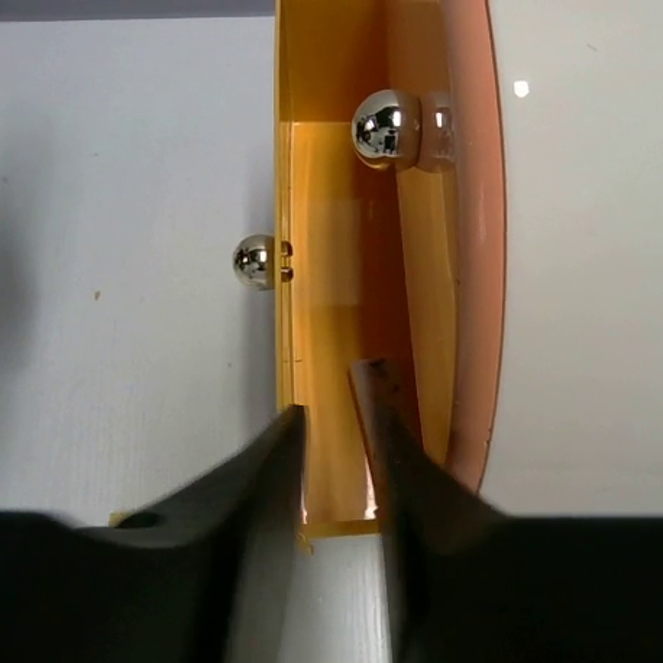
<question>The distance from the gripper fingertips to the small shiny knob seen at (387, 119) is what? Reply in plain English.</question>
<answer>About 8.3 centimetres from the small shiny knob seen at (387, 119).</answer>
